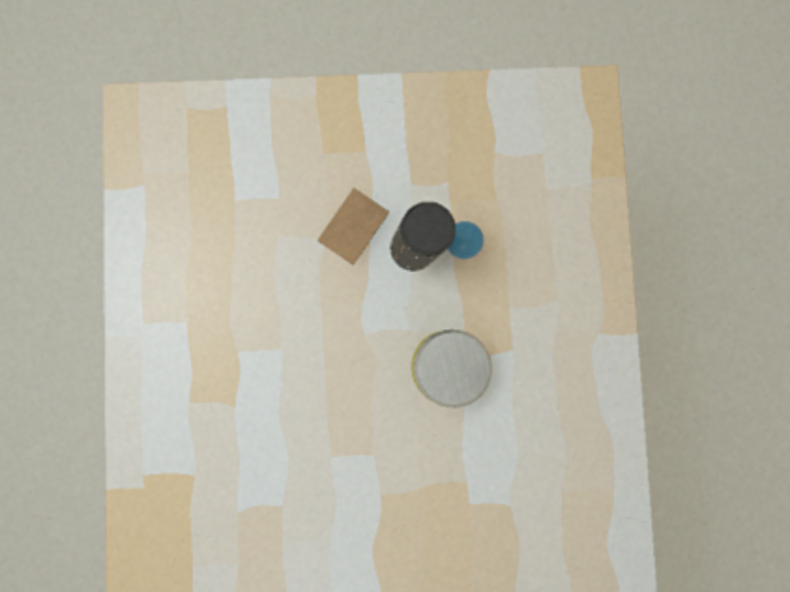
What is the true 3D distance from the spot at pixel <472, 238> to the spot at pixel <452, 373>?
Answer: 14.8 cm.
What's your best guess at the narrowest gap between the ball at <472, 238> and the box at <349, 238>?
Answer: 6.8 cm.
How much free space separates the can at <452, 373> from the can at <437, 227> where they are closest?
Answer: 7.2 cm.
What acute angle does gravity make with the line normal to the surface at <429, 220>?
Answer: 0 deg.
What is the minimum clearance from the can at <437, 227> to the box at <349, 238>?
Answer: 1.9 cm.
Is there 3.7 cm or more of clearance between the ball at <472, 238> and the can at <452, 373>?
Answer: Yep.
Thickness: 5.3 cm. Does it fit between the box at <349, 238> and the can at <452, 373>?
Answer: Yep.
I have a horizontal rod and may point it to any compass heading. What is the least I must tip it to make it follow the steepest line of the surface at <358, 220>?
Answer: 0 deg.
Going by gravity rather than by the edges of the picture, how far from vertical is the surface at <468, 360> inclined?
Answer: 90 deg.
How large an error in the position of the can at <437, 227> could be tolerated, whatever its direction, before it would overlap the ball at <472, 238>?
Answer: 0.8 cm.
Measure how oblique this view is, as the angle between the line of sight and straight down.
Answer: 7 deg.
